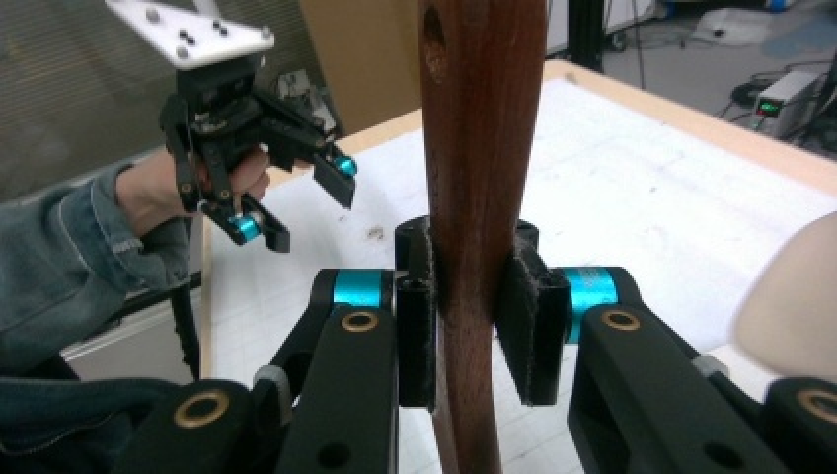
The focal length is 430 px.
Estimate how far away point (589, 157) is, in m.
0.450
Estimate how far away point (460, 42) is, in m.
0.064
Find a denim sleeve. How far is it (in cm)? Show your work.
Location: (77, 261)
Edge pixels: (38, 200), (104, 319)
Apparent span = sqrt((104 - 38)^2 + (319 - 200)^2) = 136 px
True span: about 11.4 cm
Distance = focal length * true span / apparent span = 430 * 11.4 / 136 = 36.0 cm
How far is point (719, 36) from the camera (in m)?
2.085
